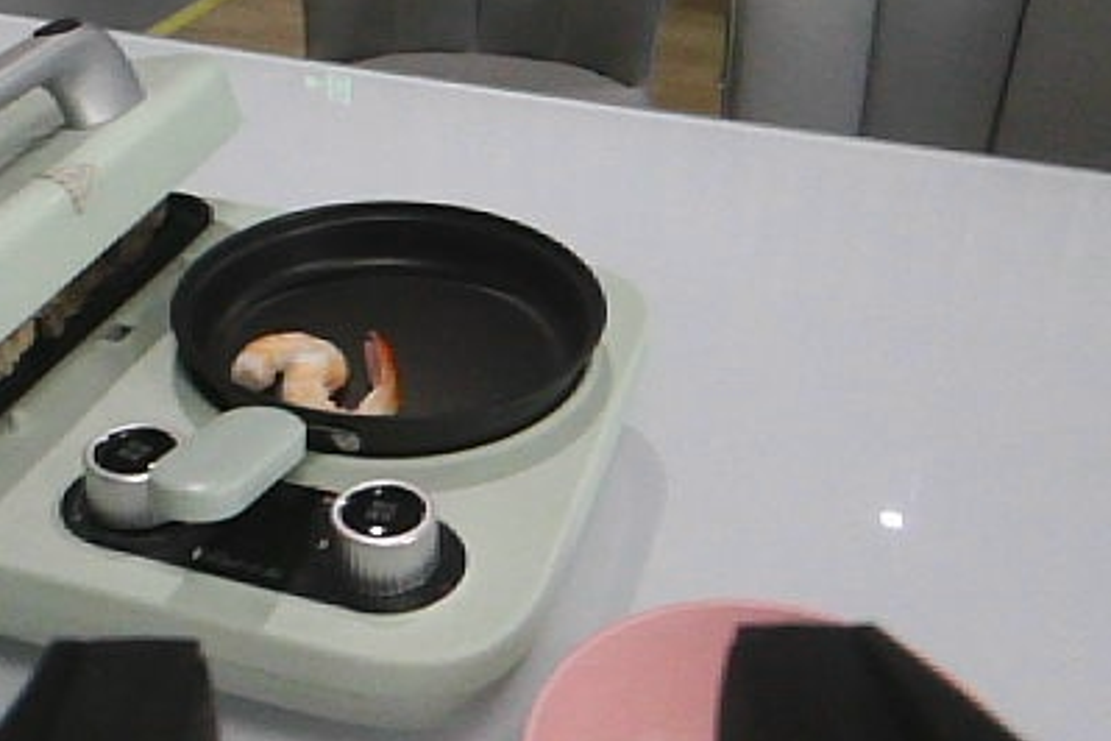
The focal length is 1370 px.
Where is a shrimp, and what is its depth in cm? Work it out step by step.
Location: (310, 363)
Endpoints: (232, 373), (396, 373)
Apparent size = 396 - 232 = 164 px
True size ≈ 5.9 cm
Depth = focal length * true size / apparent size = 1370 * 5.9 / 164 = 49.3 cm
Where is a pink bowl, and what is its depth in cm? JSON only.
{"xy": [619, 739], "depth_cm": 39.2}
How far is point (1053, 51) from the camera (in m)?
1.199
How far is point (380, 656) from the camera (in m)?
0.384
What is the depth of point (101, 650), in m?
0.104
